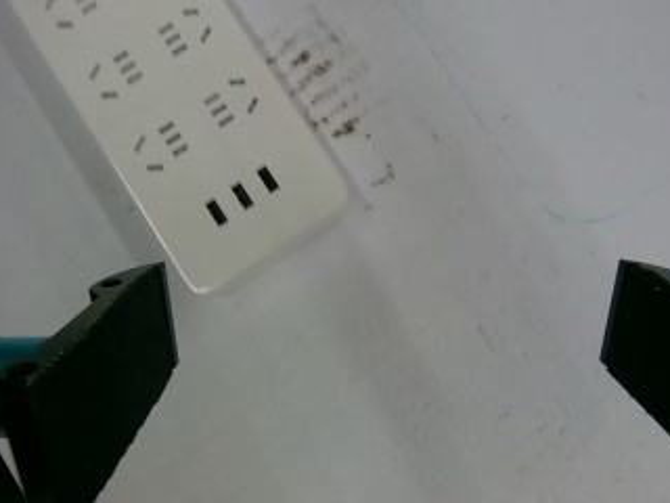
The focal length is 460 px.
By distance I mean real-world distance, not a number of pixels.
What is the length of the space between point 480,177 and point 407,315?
8.2cm

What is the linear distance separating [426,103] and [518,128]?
50 mm

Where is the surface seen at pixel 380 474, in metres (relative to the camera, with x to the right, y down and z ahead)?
(0.022, 0.111, 0.225)

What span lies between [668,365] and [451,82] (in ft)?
0.643

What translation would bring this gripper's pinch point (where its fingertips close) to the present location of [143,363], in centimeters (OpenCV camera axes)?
(-4.7, 1.5, -2.5)

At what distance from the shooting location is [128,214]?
9.39 inches

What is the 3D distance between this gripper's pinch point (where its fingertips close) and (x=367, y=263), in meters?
0.122

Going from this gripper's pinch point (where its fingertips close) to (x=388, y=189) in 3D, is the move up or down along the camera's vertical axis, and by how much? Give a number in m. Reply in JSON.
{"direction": "up", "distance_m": 0.039}

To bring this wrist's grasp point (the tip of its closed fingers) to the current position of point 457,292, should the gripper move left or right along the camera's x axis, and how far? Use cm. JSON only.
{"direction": "right", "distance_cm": 5.3}

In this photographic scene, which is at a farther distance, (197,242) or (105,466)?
(197,242)

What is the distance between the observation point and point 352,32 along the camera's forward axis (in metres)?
0.245

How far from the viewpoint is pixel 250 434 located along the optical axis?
22.8 centimetres

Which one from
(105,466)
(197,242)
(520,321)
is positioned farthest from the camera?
(520,321)

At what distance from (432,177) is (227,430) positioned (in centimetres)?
16.6

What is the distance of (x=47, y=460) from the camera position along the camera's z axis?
6.1 centimetres

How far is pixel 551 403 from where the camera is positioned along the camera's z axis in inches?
8.92

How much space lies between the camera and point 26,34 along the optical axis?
247 mm

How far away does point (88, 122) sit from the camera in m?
0.213

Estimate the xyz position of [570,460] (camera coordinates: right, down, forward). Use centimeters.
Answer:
(11.7, 10.4, 22.4)

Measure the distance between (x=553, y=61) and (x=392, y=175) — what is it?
0.351ft

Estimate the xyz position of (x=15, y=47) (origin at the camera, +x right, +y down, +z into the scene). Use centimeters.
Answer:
(-17.3, -11.1, 24.7)

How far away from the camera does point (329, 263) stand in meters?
0.234

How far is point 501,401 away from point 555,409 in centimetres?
2.8

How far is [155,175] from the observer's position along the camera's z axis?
0.210 m

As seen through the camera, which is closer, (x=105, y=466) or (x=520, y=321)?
(x=105, y=466)

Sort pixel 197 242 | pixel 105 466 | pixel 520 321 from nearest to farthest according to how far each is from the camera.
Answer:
pixel 105 466
pixel 197 242
pixel 520 321
